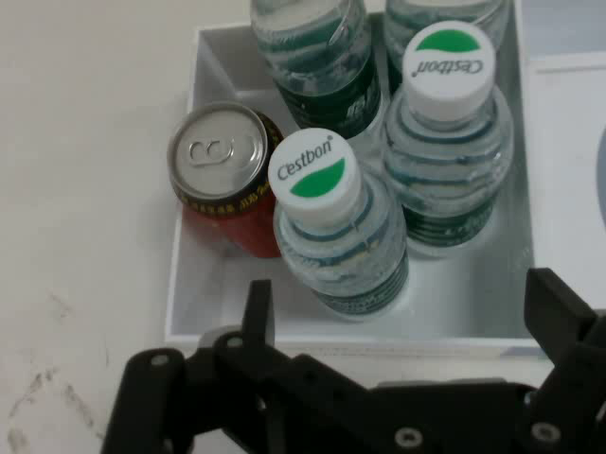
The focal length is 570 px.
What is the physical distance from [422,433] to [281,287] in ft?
0.958

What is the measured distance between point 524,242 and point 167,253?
238 millimetres

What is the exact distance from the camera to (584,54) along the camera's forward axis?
0.365 metres

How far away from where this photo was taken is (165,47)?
1.509ft

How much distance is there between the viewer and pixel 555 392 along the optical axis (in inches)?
4.08

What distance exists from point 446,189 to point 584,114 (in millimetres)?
160

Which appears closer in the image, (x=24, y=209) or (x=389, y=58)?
(x=389, y=58)

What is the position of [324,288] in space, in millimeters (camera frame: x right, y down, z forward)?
(10, 30, 274)

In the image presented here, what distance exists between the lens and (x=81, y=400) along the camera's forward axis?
39.1cm

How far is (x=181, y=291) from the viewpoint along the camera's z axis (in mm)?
324

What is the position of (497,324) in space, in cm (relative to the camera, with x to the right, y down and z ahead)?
(11.8, 6.0, 35.0)

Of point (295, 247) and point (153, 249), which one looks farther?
point (153, 249)

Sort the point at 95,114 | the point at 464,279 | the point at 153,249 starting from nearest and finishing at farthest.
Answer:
the point at 464,279
the point at 153,249
the point at 95,114

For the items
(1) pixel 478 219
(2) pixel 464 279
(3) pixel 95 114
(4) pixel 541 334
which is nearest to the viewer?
(4) pixel 541 334

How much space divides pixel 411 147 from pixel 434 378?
0.178m

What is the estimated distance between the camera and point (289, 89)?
31.3 cm

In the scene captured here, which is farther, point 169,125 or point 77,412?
point 169,125

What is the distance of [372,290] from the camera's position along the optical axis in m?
0.287

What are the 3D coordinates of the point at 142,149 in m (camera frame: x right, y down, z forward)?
(-0.123, -0.058, 0.438)

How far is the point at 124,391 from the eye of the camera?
0.117 m

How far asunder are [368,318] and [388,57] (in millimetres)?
155

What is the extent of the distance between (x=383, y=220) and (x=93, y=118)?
0.997 ft

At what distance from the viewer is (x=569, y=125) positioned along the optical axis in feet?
1.165
